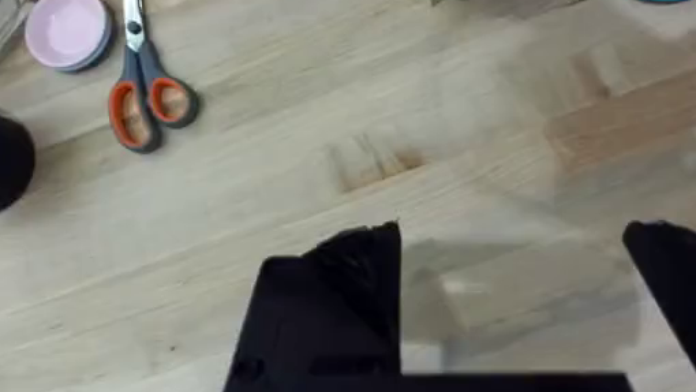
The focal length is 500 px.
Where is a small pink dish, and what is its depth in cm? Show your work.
Position in the image: (67, 26)
Opposite edges: (25, 29), (112, 29)
Size in the image = 112 − 25 = 87 px
Physical size ≈ 8.5 cm
Depth = focal length × physical size ÷ size in the image = 500 × 8.5 ÷ 87 = 48.9 cm
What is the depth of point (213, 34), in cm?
46.1
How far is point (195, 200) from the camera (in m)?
0.435
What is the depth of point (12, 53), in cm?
48.1
